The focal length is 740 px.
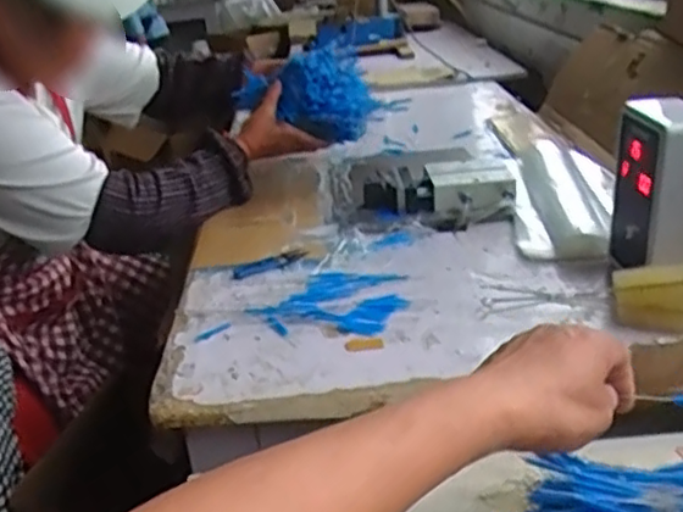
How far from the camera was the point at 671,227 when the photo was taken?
747 millimetres

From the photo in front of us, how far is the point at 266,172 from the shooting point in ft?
4.19

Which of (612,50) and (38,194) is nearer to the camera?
(38,194)

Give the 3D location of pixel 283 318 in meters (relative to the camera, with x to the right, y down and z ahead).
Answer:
(-0.062, 0.067, 0.796)

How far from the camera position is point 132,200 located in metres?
1.04

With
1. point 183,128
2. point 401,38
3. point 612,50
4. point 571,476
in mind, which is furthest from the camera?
point 401,38

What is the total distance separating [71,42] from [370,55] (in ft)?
4.60

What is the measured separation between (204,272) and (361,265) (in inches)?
7.83

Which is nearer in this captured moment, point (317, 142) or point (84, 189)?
point (84, 189)

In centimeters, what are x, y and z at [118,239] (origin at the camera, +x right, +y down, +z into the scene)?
(-32.6, -2.4, 106.9)

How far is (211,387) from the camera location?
0.69 meters

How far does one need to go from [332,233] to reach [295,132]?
10.34 inches

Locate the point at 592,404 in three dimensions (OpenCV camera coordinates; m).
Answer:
(0.141, 0.084, 0.434)

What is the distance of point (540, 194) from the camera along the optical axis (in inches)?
41.36

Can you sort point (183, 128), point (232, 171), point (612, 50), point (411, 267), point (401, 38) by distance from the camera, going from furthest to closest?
1. point (401, 38)
2. point (183, 128)
3. point (612, 50)
4. point (232, 171)
5. point (411, 267)

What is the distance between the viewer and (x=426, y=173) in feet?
3.58

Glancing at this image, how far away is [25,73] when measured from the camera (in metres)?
1.14

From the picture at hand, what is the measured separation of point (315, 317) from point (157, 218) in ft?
1.26

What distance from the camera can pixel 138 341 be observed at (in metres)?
1.43

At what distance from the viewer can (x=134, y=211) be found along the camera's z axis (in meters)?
1.04

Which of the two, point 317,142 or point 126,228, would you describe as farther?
point 317,142

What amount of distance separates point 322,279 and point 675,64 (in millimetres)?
702

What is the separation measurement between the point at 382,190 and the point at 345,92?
0.735ft
